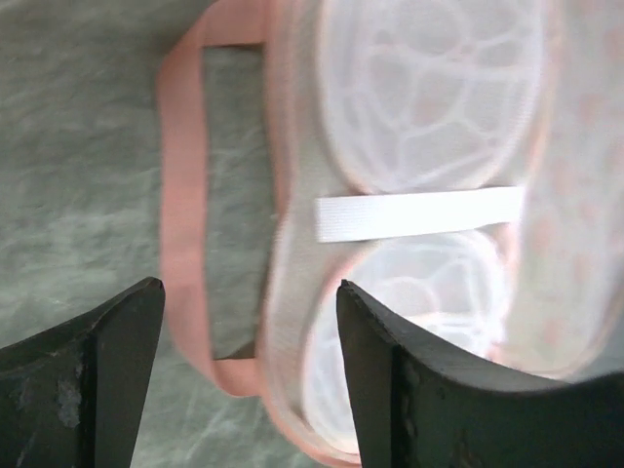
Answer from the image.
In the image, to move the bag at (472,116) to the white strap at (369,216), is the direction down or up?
down
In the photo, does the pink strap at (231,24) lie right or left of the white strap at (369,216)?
left
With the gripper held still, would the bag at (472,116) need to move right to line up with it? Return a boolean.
false
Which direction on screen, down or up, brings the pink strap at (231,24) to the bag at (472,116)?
down
